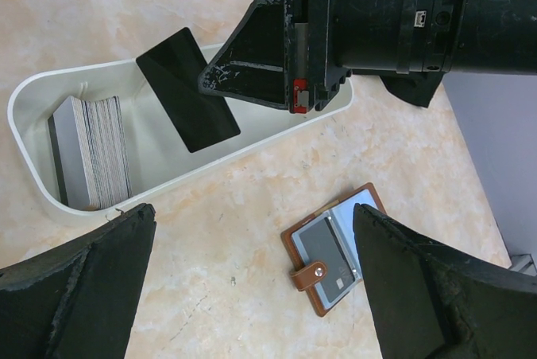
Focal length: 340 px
What's the horizontal offset of the white tray at (166, 167) from the tool tip in this view (inches)? Answer in JSON. Positive means right.
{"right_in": -3.3}
Give the distance from the end effector fingertips to the card holder at (309, 273). Use inches. Answer in JSON.
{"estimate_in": 9.7}
Along the viewing direction, how far away is the white tray at (166, 167) (inches)? Answer in JSON.
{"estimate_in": 13.2}
